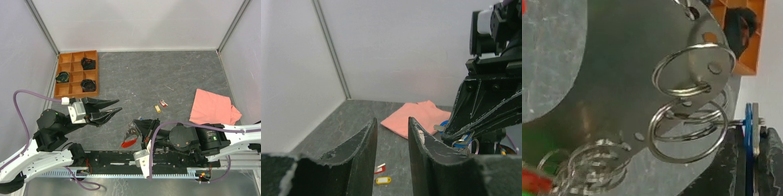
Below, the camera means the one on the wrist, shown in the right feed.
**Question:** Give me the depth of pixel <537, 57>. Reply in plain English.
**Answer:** Depth: 0.525 meters.

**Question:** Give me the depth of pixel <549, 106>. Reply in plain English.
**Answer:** Depth: 0.540 meters.

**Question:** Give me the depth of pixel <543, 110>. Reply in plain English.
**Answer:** Depth: 0.533 meters.

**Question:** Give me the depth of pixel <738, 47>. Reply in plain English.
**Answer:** Depth: 0.782 meters.

